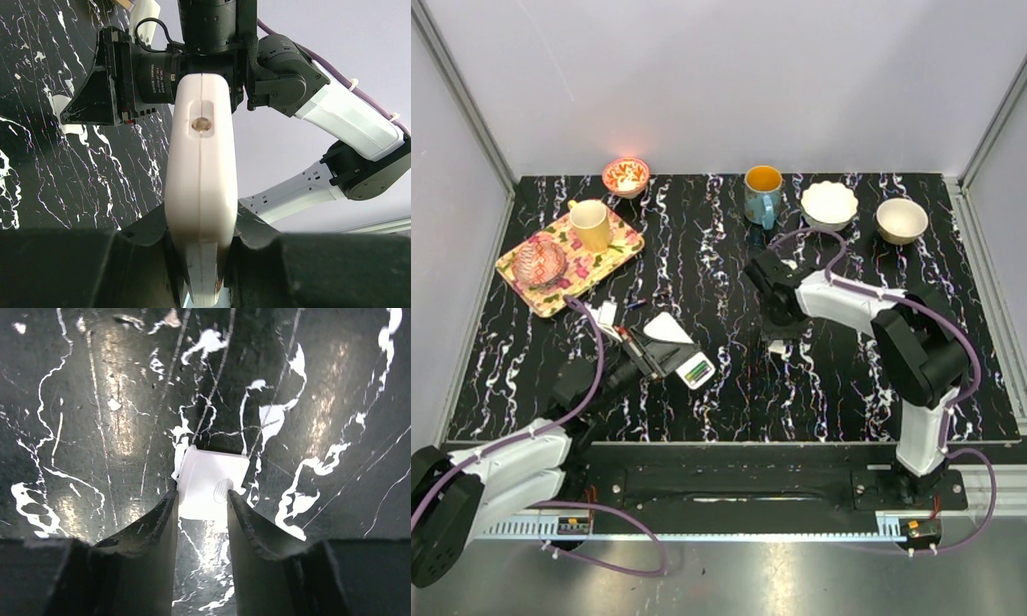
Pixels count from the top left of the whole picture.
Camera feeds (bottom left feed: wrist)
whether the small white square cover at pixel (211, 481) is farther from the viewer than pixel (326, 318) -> yes
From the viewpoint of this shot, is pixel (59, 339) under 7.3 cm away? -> no
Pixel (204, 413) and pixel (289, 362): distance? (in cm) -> approx. 4.6 cm
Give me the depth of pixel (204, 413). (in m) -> approx. 0.130 m
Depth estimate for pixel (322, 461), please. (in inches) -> approx. 5.6 in
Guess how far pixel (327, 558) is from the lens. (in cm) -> approx. 3.5 cm
